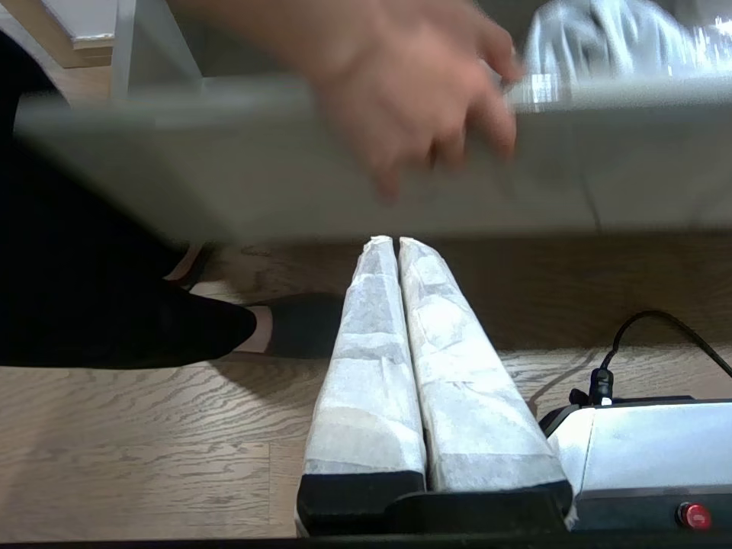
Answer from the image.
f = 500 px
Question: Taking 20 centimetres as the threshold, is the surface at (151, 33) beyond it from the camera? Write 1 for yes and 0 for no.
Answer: 1

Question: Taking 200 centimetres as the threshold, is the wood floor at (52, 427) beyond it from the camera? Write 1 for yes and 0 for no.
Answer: 0

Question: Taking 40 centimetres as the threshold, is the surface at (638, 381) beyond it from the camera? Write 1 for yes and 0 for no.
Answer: 1

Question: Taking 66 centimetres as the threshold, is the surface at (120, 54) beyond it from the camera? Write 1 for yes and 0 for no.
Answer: 0

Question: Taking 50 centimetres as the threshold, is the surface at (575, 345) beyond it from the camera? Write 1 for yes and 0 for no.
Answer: 1

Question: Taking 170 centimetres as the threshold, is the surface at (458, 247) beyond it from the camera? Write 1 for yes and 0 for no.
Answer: 0

